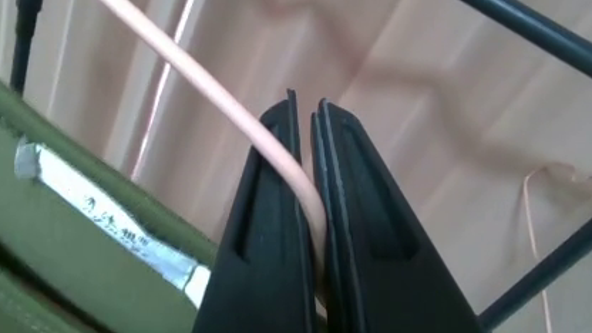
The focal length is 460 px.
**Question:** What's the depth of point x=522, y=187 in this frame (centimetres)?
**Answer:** It's roughly 65.1cm from the lens.

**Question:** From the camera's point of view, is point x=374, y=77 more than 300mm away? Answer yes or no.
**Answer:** yes

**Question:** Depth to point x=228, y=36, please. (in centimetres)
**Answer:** That's 67.6cm.

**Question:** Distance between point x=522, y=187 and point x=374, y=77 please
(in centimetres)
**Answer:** About 25.4cm apart.

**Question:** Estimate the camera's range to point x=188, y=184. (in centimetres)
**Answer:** About 89.0cm from the camera.

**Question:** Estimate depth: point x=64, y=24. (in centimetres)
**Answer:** About 81.2cm from the camera.

